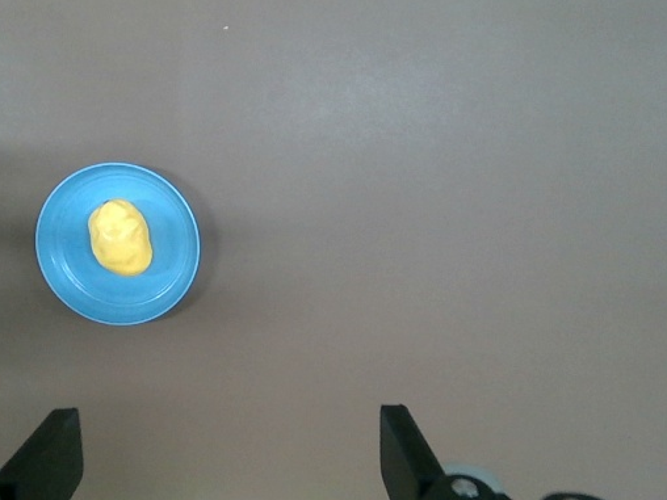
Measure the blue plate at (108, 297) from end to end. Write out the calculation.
Physical size ~ 19.7 cm
Edges: (36, 244), (198, 244)
Apparent size = 198 - 36 = 162 px
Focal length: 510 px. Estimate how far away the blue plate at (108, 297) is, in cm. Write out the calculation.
Depth = focal length * physical size / apparent size = 510 * 19.7 / 162 = 62.0 cm
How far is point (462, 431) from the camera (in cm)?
65.7
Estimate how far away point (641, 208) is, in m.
0.610
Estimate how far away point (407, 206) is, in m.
0.615
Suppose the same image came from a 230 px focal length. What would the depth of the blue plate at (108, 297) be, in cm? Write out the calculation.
Depth = focal length * physical size / apparent size = 230 * 19.7 / 162 = 28.0 cm
